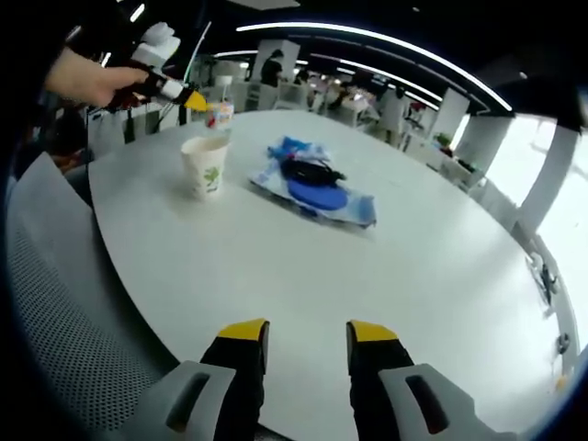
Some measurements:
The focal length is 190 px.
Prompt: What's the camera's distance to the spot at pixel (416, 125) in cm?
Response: 409.9 cm

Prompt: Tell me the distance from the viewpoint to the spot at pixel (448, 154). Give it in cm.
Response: 249.5 cm

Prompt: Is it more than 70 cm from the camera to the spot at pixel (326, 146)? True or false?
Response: false

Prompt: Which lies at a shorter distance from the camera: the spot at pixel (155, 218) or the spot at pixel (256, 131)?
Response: the spot at pixel (155, 218)

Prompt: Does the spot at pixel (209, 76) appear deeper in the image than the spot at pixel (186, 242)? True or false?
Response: true

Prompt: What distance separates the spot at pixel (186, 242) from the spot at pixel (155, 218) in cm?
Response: 7.2 cm

